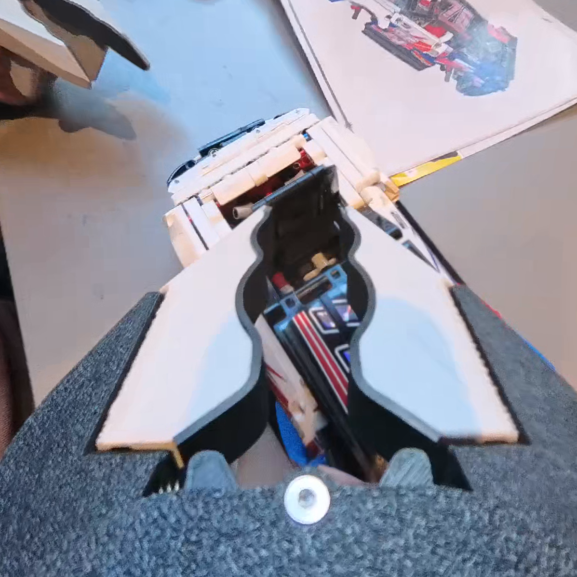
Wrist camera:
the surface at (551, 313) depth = 22 centimetres
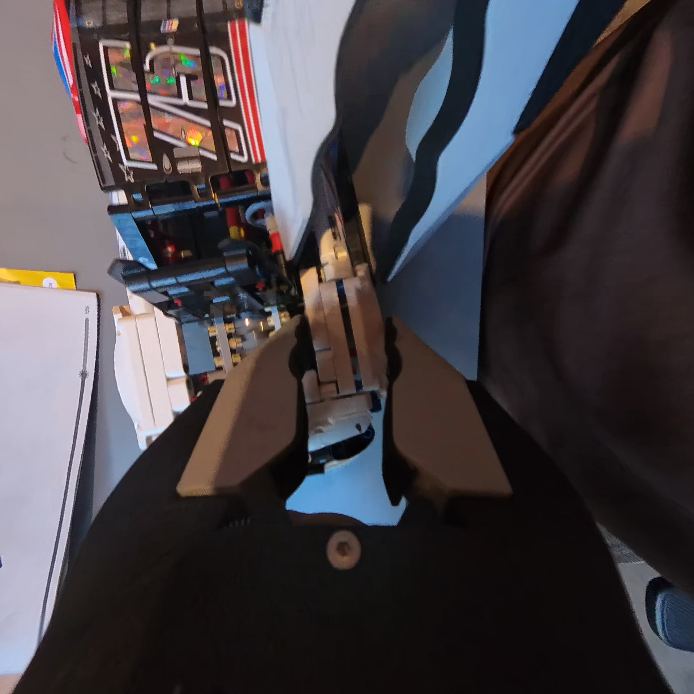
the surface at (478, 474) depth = 7 centimetres
